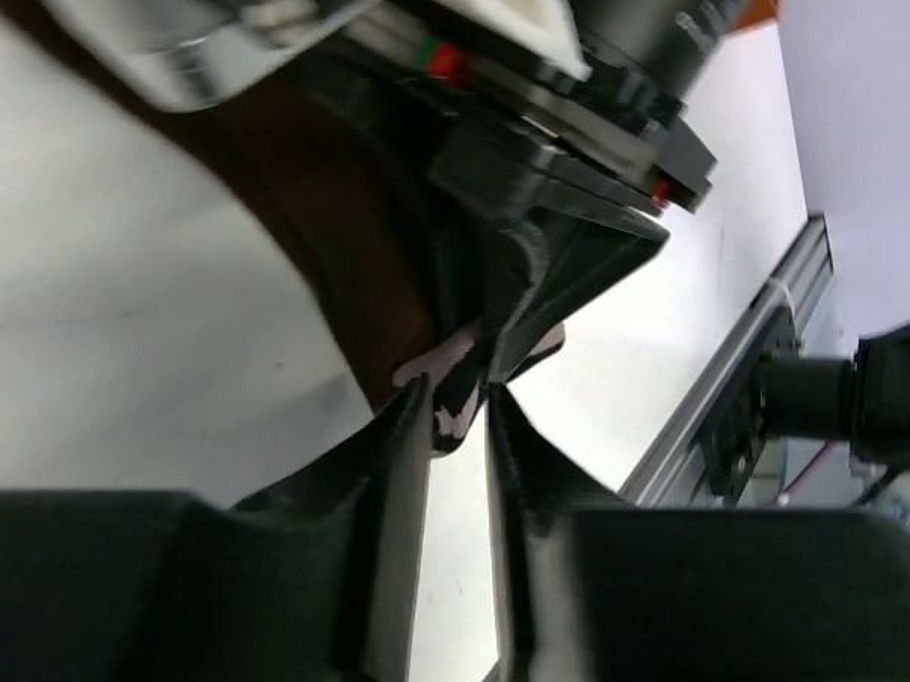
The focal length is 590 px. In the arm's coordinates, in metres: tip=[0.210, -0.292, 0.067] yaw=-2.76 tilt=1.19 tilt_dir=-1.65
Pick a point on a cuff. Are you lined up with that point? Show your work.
Cuff: pixel (448, 409)
Going straight down, the gripper lands at: (329, 390)
Gap right in the picture ≈ 0.027 m
Gap up in the picture ≈ -0.006 m
Picture right, in the arm's axes = (cos(yaw), sin(yaw)) = (cos(-2.76), sin(-2.76)) = (-0.928, -0.372)
Picture up, in the arm's axes = (-sin(yaw), cos(yaw)) = (0.372, -0.928)
Move = gap right * picture right + gap up * picture up = 0.027 * (-0.928, -0.372) + (-0.006) * (0.372, -0.928) = (-0.027, -0.004) m
New position = tip + move = (0.210, -0.292) + (-0.027, -0.004) = (0.183, -0.296) m
Distance to move = sqrt((-0.027)^2 + (-0.004)^2) = 0.027 m
Lined up (within 0.02 m)? 0.027 >= 0.02, so no
